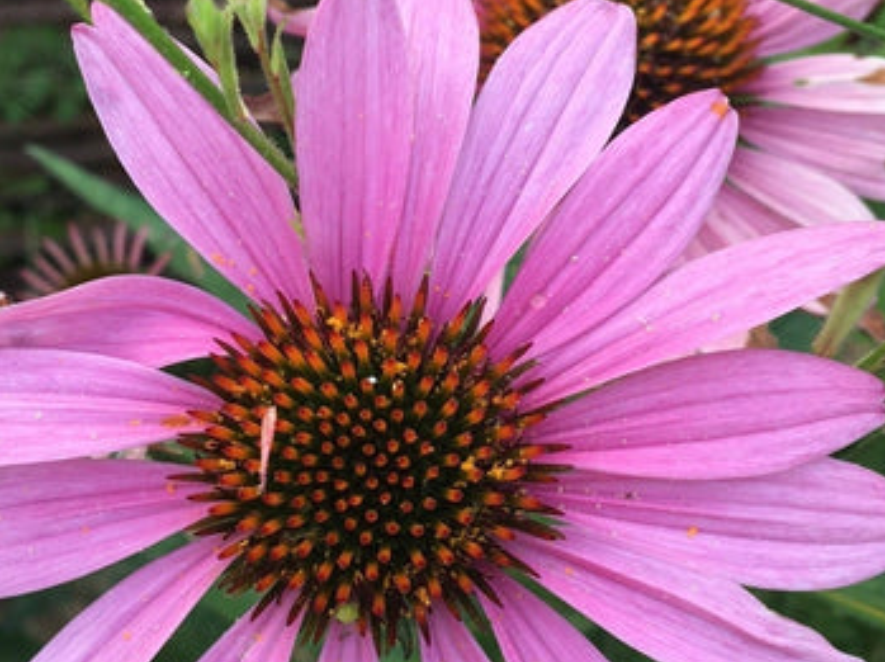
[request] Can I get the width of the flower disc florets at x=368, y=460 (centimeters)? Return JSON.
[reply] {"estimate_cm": 3.4}
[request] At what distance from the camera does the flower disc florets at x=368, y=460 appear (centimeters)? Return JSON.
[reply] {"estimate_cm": 19.2}
